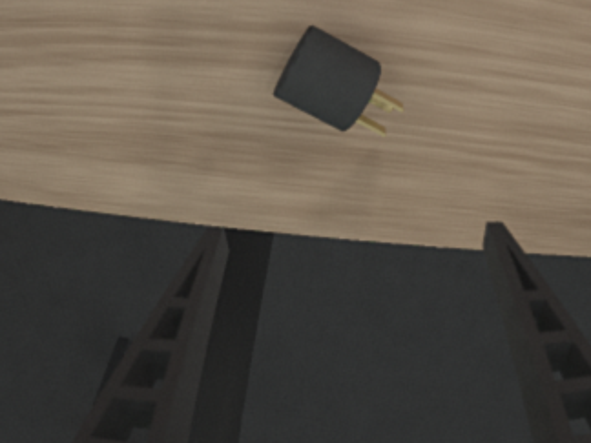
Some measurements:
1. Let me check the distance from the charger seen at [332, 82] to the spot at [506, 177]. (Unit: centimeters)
I'd say 10.6 cm.
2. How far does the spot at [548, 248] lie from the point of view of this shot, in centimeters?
Somewhere near 25.7 cm.
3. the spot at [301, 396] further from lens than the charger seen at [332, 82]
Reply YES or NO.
YES
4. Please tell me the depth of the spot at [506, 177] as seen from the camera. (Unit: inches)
Maybe 9.2 in.
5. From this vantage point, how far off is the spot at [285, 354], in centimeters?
It's about 177.9 cm away.
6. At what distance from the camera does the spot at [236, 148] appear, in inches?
9.3 in from the camera.
